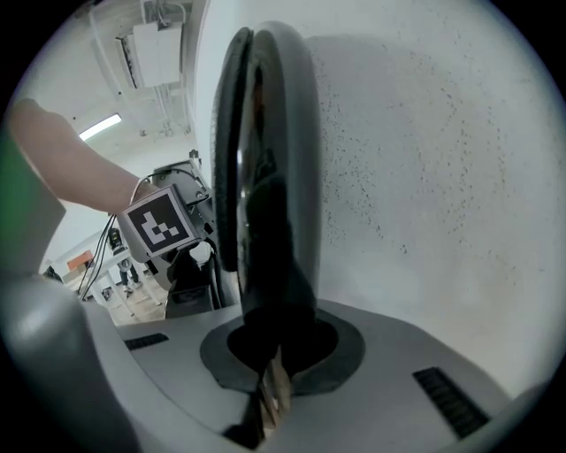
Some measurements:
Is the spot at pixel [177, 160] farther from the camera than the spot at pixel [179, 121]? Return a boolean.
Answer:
true
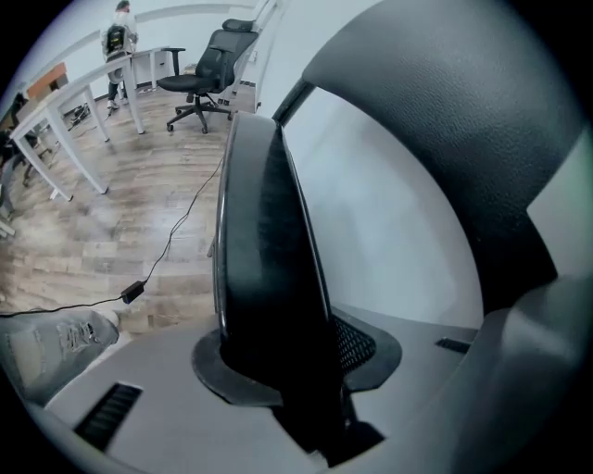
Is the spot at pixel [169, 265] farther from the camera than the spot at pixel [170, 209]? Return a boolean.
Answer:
false
